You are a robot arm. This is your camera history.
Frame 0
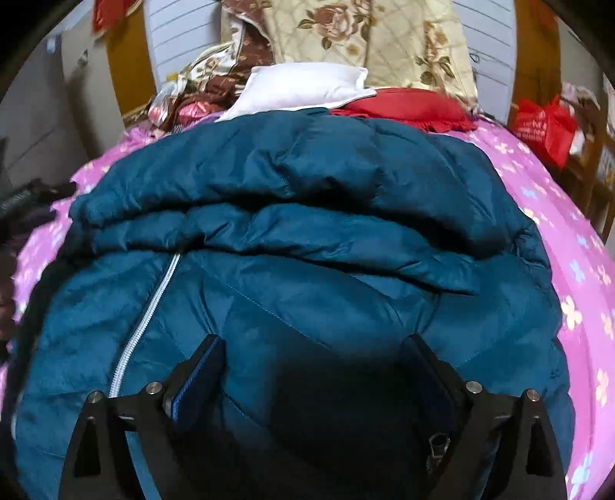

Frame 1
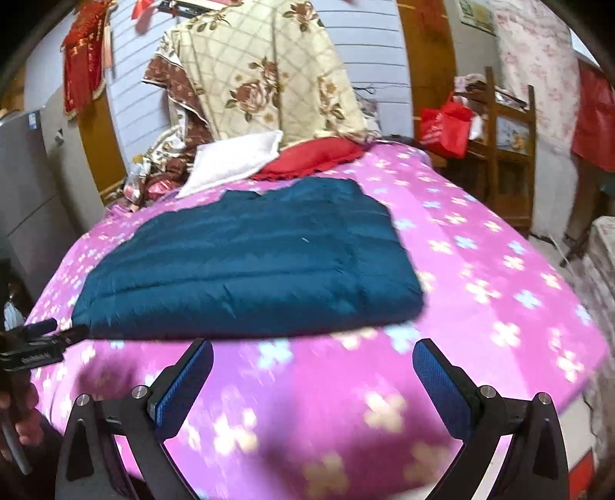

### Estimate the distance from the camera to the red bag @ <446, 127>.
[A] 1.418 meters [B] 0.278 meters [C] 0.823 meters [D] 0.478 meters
[C] 0.823 meters

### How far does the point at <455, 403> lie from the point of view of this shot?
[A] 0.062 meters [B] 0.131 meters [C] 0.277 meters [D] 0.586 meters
[A] 0.062 meters

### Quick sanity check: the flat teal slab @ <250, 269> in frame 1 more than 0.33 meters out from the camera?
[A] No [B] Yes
[A] No

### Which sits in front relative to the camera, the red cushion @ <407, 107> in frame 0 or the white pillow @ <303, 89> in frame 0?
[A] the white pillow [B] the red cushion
[B] the red cushion

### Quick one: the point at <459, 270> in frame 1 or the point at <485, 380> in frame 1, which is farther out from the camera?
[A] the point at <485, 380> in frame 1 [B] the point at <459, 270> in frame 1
[B] the point at <459, 270> in frame 1

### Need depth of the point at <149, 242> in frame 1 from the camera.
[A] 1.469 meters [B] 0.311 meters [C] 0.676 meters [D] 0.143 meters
[B] 0.311 meters

